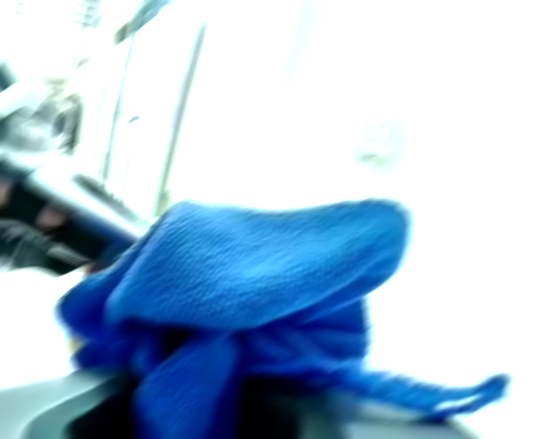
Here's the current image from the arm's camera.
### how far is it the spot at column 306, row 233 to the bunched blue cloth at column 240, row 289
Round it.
1 inch

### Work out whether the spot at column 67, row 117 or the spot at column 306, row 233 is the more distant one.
the spot at column 67, row 117

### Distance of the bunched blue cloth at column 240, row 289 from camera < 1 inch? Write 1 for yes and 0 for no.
0

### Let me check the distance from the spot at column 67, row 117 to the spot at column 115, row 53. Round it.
167 inches

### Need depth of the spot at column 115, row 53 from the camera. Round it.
106 inches

